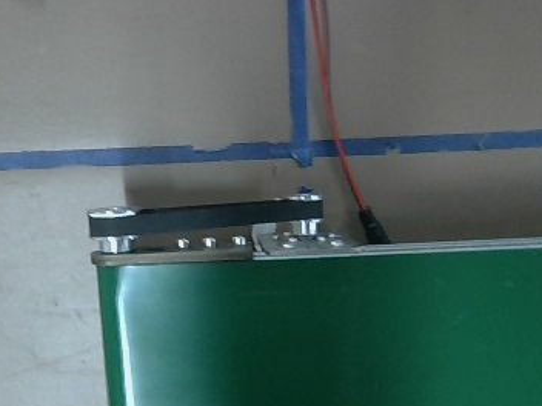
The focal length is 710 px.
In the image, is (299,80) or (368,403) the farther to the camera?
(299,80)

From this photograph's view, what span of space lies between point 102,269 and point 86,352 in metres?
0.10

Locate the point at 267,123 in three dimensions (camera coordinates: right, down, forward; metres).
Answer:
(-0.003, -0.046, 0.422)

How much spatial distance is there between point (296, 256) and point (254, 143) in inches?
3.54

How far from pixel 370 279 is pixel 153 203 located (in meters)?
0.14

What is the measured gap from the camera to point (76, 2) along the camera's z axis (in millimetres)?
405

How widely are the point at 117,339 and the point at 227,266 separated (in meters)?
0.07

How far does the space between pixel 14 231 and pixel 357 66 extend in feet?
0.73

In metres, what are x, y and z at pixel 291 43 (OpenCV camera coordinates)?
(0.011, -0.090, 0.419)

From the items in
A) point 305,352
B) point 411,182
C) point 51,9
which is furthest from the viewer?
point 411,182

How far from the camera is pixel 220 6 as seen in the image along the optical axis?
41.3 cm

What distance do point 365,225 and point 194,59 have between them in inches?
5.44

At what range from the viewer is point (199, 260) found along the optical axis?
35.3 centimetres

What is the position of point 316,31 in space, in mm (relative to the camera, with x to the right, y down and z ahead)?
(25, -96, 419)

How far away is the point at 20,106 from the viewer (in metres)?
0.41

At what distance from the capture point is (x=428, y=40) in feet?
1.40

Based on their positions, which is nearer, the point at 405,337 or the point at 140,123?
the point at 405,337

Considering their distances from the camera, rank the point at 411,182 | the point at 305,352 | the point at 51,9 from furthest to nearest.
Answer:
the point at 411,182, the point at 51,9, the point at 305,352

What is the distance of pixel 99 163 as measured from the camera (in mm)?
414

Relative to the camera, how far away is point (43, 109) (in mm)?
409

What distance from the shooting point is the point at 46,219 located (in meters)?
0.41

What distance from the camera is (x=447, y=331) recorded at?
371 millimetres

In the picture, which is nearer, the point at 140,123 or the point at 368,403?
the point at 368,403
